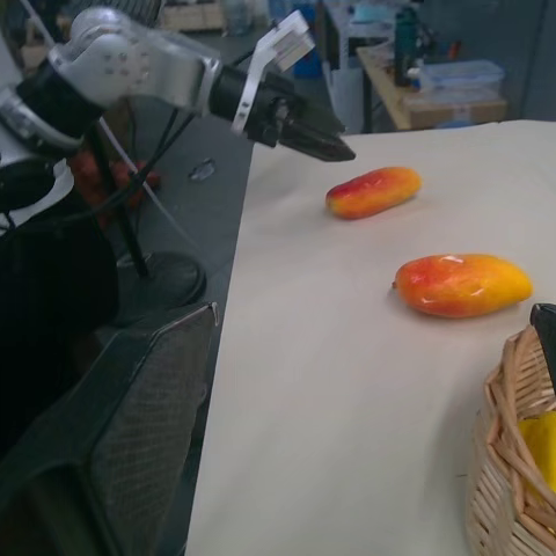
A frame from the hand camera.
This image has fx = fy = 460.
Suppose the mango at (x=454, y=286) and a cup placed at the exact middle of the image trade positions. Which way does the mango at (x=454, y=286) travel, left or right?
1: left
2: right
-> 1: left
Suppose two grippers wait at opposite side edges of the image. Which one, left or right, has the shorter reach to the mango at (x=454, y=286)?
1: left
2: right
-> 2: right
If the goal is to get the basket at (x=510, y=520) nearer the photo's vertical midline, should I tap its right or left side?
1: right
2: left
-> 1: right
